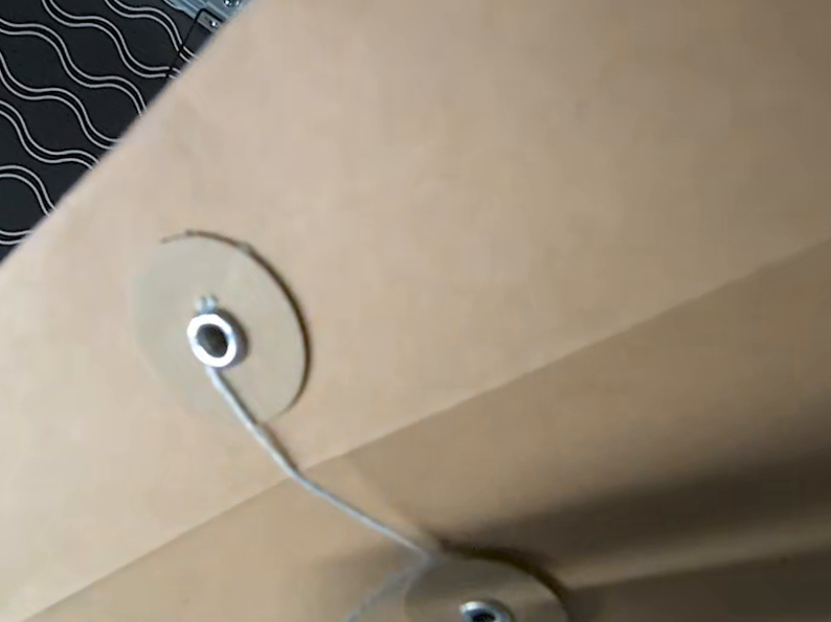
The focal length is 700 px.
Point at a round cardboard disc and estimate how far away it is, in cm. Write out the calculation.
Position in the image: (481, 609)
Edge pixels: (406, 612), (565, 612)
Size in the image = 565 - 406 = 159 px
Physical size ≈ 2.2 cm
Distance = focal length · physical size / size in the image = 700 · 2.2 / 159 = 9.7 cm
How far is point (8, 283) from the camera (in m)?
0.092
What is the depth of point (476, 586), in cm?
9.3
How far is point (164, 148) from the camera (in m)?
0.074
